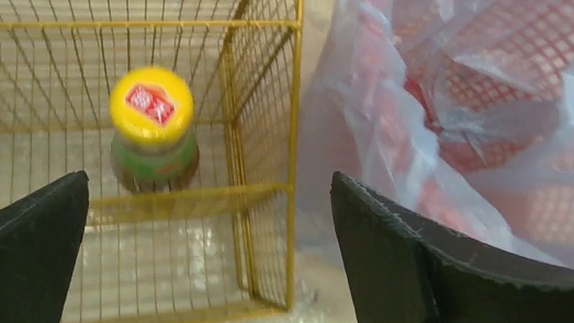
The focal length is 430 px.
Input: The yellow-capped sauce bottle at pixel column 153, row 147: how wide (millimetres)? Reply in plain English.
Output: The yellow-capped sauce bottle at pixel column 153, row 147 has a width of 32 mm.
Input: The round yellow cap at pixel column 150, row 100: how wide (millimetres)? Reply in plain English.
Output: The round yellow cap at pixel column 150, row 100 has a width of 34 mm.
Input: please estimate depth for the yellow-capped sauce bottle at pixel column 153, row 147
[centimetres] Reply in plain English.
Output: In this image, the depth of the yellow-capped sauce bottle at pixel column 153, row 147 is roughly 17.9 cm.
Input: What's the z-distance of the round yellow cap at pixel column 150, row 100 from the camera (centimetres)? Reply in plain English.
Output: The depth of the round yellow cap at pixel column 150, row 100 is 17.4 cm.
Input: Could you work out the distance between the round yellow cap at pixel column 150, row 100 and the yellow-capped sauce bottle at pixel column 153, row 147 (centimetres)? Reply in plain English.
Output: The yellow-capped sauce bottle at pixel column 153, row 147 lies at a distance from the round yellow cap at pixel column 150, row 100 of about 2.0 cm.
